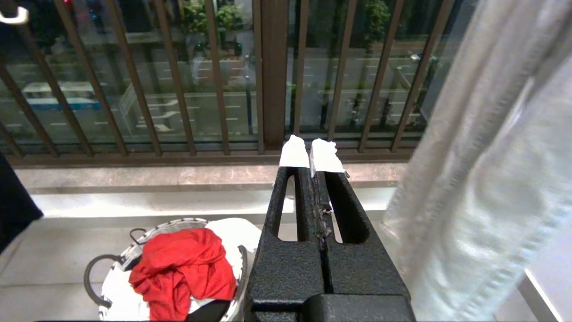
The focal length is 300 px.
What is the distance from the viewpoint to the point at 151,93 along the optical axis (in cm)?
96.8

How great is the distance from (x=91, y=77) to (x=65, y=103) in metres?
0.15

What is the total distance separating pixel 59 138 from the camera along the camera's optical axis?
1.08 m

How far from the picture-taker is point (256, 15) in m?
0.80

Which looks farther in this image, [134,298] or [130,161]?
[130,161]

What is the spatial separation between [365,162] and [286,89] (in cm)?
41.8

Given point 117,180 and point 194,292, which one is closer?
point 194,292

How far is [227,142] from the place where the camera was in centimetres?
109.9

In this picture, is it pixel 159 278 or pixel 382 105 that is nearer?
pixel 159 278

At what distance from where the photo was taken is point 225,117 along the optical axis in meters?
1.04

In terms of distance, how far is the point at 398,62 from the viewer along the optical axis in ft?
3.02

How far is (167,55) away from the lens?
0.88 meters

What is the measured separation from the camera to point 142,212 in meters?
1.22

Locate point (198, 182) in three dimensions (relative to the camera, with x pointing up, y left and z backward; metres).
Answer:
(-0.078, 0.319, -1.096)

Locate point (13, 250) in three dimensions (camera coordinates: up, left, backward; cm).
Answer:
(-35.4, 107.6, -117.8)

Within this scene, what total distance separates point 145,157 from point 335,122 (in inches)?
27.47

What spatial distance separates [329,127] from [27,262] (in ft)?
4.12
